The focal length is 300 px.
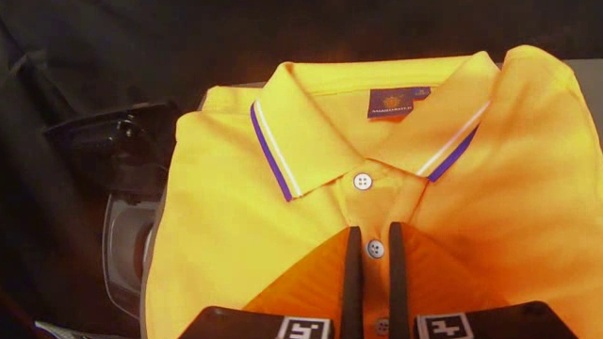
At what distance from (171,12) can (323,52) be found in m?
0.368

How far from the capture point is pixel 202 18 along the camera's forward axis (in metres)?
0.549

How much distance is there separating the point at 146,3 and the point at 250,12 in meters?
0.263

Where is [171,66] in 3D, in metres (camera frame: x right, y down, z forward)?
(-0.357, -0.278, 0.698)

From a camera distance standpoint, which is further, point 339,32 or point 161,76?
point 161,76

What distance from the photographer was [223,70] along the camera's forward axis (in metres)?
0.687

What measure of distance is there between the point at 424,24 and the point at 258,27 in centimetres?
34.5

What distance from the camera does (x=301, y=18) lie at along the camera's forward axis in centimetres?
52.9

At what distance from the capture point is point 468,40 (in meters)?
0.517

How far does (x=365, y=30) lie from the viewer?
1.764ft

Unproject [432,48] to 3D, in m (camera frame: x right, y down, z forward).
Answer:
(0.275, -0.293, 0.554)

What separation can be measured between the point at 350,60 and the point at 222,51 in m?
0.297

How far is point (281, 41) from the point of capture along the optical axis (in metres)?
0.592

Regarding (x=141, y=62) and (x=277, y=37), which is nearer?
(x=277, y=37)

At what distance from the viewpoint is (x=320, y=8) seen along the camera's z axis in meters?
0.502

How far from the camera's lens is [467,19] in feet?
1.538
